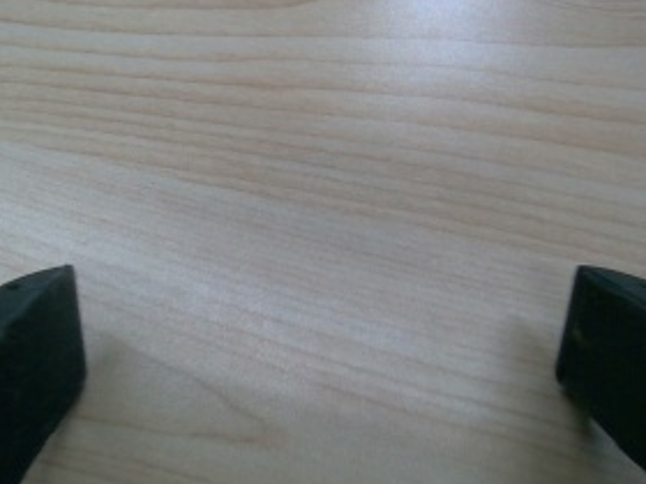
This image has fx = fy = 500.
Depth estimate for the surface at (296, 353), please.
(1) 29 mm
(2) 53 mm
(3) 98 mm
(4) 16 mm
3
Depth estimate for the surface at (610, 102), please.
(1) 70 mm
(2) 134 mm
2
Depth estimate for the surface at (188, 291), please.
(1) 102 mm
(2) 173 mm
1
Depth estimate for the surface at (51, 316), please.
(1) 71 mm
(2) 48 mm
1
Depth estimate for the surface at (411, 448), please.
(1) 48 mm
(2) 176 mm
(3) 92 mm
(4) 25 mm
3
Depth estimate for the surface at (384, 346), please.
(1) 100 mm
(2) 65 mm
1
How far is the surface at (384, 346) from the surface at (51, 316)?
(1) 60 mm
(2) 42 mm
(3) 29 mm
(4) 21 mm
1
